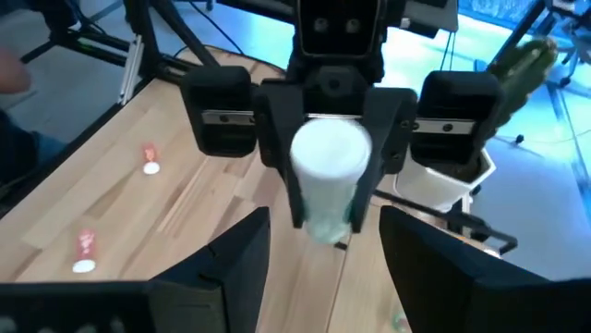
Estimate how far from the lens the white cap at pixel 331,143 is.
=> 10.0 cm
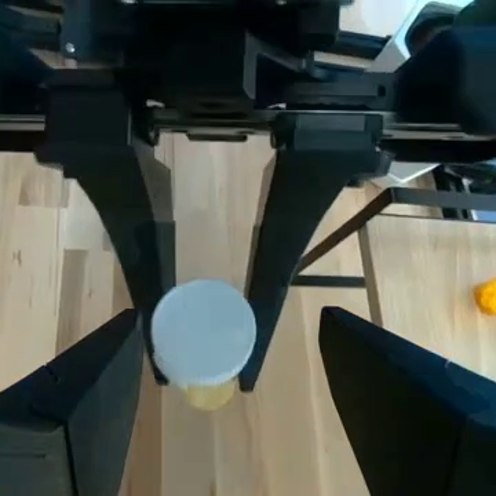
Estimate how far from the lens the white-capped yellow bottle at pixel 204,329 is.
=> 11.0 cm
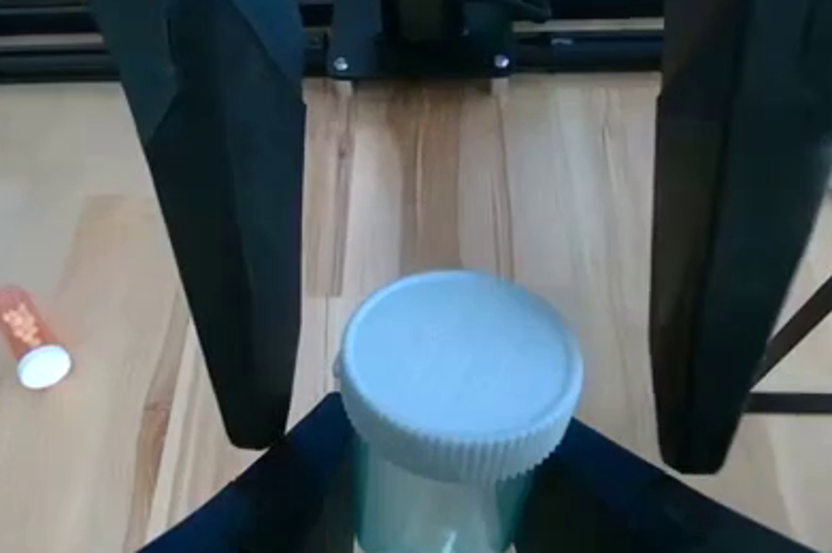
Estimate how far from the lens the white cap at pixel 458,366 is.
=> 7.7 cm
